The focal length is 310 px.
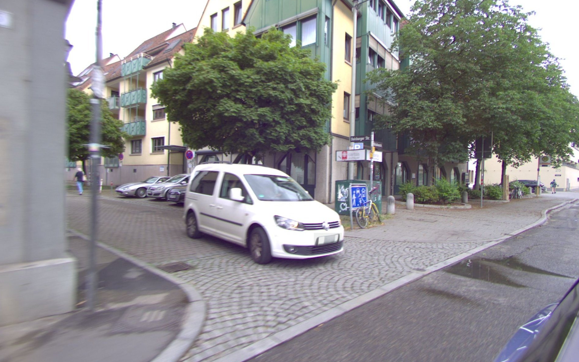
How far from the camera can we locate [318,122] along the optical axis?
41.0 feet

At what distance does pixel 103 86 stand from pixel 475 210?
15181mm

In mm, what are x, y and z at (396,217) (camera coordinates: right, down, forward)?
(3979, 1294, 11420)

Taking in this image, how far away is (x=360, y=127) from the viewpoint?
17.2m

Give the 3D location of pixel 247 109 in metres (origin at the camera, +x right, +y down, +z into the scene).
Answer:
(-1.47, -2.38, 10.53)

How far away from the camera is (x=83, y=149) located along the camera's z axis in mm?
23015

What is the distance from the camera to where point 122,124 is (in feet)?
78.5

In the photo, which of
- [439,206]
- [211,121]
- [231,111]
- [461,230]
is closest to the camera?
[461,230]

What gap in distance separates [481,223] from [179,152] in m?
22.0

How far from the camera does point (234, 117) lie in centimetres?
1108

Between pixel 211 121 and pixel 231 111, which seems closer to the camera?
pixel 231 111

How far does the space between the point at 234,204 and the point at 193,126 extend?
24.9 ft

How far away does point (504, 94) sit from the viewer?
13.0 meters

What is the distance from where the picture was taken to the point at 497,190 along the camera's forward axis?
20337 mm

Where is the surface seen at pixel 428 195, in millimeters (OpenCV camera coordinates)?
(6916, 693, 15257)

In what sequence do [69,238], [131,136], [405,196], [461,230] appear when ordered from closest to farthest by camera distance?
[69,238] → [461,230] → [405,196] → [131,136]

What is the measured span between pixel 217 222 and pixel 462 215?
9.98 meters

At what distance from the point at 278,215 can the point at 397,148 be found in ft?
66.1

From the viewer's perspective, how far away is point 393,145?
20.6 metres

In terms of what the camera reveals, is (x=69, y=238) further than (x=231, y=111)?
No

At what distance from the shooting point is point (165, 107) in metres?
13.0

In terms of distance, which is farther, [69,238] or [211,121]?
[211,121]

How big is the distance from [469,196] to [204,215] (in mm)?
20348
